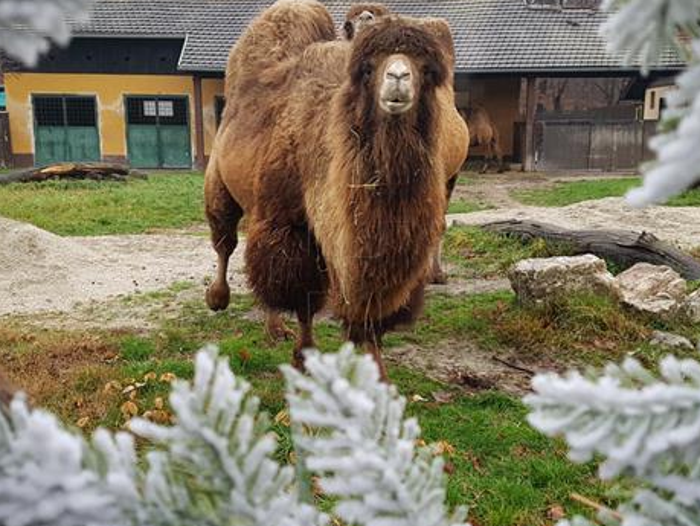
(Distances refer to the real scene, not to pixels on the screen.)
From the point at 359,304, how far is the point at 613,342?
2.27 metres

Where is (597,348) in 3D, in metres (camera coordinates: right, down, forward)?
(1.54, 0.53, 4.78)

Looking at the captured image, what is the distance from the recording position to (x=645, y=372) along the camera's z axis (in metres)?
0.62

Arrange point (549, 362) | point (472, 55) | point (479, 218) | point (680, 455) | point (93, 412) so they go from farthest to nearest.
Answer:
point (472, 55) → point (479, 218) → point (549, 362) → point (93, 412) → point (680, 455)

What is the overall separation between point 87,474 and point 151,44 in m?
20.5

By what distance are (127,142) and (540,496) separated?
1861cm

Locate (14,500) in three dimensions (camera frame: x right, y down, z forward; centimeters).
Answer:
(-22, 16, 52)

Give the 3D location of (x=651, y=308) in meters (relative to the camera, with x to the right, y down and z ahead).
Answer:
(2.07, 0.31, 5.22)

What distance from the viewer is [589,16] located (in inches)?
771

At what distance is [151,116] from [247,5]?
407 centimetres

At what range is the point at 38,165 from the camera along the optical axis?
19.9 metres

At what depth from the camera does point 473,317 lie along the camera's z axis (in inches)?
217

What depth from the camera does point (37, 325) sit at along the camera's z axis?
5.67 metres

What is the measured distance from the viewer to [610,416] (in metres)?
0.53

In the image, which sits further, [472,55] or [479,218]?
[472,55]

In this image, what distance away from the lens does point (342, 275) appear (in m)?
3.25

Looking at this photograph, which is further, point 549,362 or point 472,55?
point 472,55

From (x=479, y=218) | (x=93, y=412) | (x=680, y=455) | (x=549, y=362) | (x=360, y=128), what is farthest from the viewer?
(x=479, y=218)

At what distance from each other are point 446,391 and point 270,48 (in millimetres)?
2124

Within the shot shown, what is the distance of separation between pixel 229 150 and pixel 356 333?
4.55ft

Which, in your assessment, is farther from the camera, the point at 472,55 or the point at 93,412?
the point at 472,55

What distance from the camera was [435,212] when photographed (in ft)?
10.7

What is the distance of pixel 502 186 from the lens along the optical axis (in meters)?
15.6
